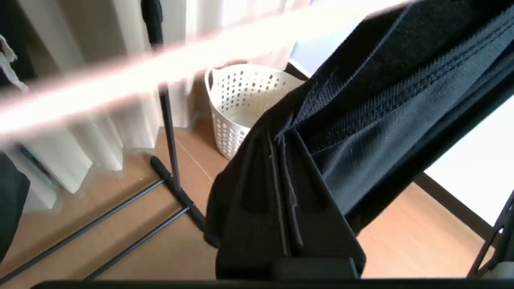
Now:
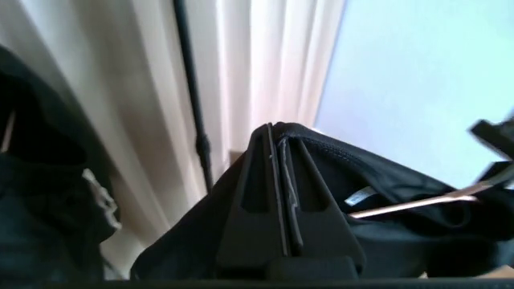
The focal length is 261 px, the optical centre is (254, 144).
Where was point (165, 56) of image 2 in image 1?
out of view
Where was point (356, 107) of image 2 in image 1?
[338, 37]
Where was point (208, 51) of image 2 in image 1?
out of view
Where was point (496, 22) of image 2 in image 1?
out of view
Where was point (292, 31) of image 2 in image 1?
out of view
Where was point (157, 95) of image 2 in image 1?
out of view
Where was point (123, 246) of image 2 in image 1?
[60, 149]
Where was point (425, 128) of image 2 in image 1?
hidden
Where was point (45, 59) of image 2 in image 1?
out of view
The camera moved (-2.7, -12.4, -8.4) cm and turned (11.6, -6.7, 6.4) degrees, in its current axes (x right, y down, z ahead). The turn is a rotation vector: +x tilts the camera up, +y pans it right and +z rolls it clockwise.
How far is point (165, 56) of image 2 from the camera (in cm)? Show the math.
Match in image 1: out of view, so can't triangulate
Depth by eye ≈ 73.0 cm
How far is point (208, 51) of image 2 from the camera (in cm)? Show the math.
Match in image 1: out of view, so can't triangulate
Depth by eye ≈ 77.2 cm
